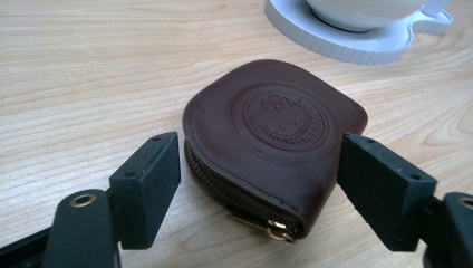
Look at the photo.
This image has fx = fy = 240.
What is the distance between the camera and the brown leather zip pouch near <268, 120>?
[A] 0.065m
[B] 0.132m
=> B
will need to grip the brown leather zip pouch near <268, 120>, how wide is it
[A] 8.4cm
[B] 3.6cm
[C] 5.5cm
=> A
